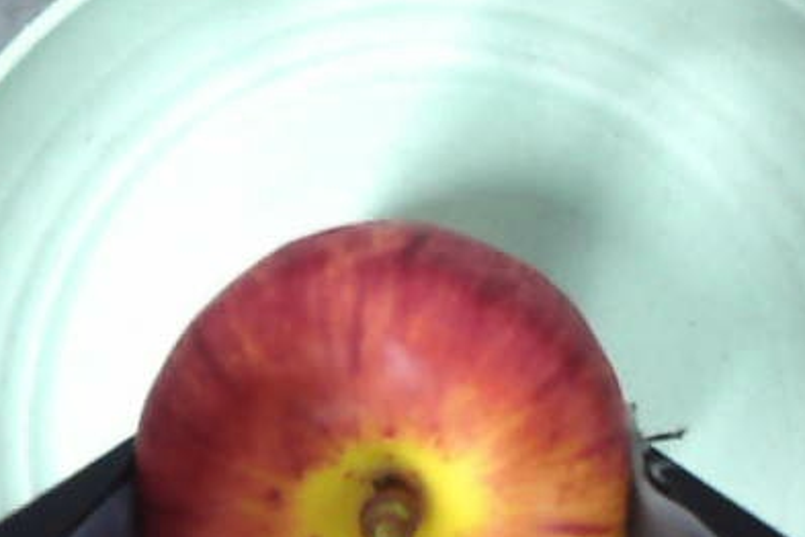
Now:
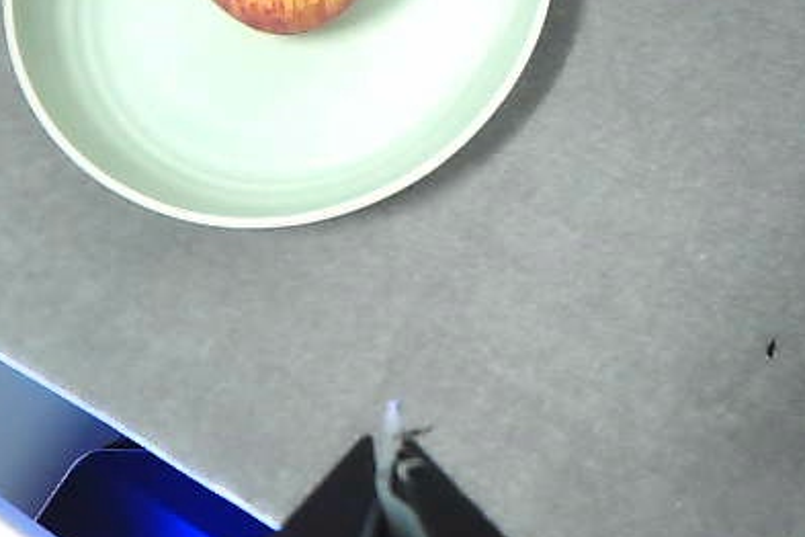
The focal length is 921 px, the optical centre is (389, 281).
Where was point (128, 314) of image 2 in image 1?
out of view
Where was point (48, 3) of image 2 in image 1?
out of view
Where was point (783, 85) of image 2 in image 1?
out of view
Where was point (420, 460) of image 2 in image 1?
on the gripper
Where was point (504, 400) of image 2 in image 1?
out of view
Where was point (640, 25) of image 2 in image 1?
out of view
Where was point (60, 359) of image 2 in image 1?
out of view
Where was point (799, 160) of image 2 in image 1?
out of view
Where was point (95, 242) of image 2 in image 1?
out of view
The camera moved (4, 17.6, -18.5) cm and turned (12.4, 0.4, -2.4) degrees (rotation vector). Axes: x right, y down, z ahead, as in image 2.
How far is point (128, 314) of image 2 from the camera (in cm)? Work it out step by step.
In image 1: out of view, so can't triangulate
Estimated depth ≈ 33.2 cm
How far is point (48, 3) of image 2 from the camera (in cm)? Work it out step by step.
In image 1: out of view, so can't triangulate
Estimated depth ≈ 34.6 cm
